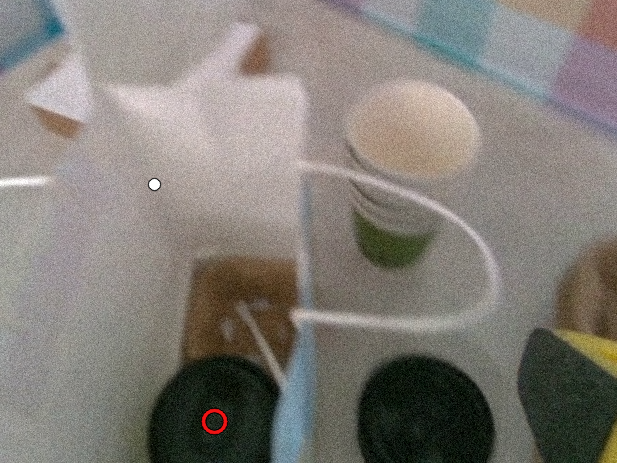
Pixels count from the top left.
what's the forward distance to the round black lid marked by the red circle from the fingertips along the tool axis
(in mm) 152 millimeters
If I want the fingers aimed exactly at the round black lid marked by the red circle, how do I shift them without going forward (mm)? 20 millimeters left and 211 millimeters down
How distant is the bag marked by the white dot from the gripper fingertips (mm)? 289 millimeters
